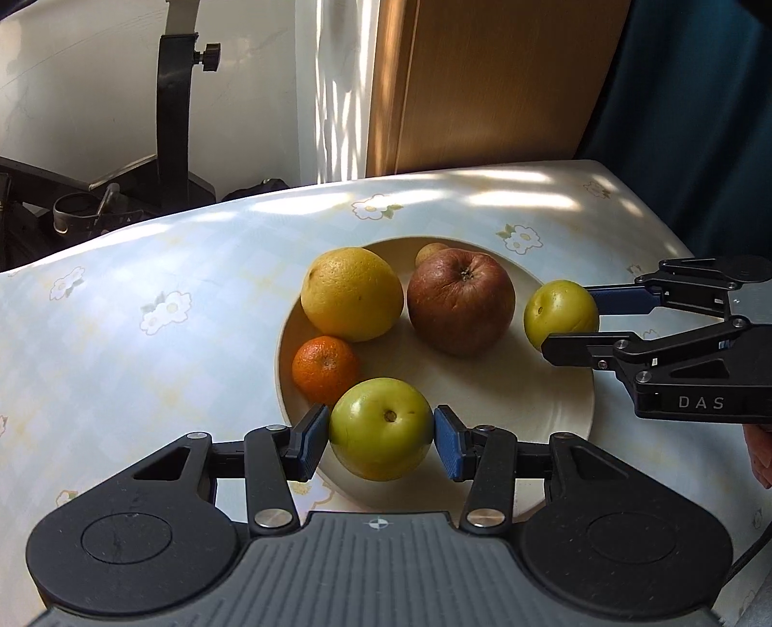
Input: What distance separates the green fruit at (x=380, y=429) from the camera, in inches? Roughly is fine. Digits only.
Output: 5
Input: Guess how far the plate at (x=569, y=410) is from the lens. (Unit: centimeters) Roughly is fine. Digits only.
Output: 20
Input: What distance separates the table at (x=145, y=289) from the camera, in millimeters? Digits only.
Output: 246
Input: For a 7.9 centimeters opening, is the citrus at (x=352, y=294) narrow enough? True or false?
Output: true
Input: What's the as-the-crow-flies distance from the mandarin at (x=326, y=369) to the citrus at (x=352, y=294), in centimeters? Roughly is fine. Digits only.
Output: 4
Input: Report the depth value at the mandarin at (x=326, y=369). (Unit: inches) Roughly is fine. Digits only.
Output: 7
